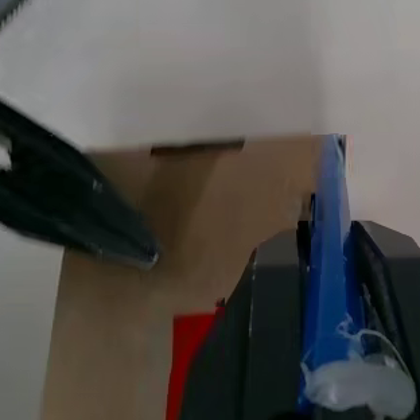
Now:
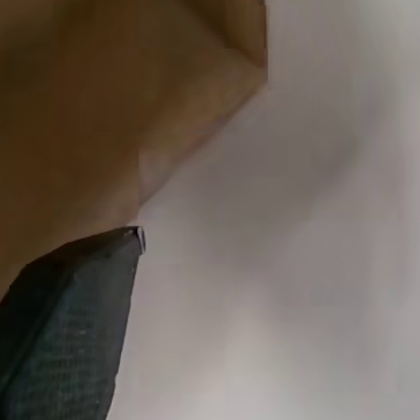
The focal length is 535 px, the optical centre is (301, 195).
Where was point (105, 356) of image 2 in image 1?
on the gripper
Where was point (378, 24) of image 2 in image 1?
out of view
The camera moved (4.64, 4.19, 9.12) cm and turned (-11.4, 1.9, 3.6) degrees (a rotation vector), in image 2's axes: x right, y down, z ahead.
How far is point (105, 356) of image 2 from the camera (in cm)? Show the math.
In image 1: it moves with the camera, so can't triangulate
Estimated depth ≈ 8.3 cm
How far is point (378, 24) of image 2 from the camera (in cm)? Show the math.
In image 1: out of view, so can't triangulate
Estimated depth ≈ 12.3 cm
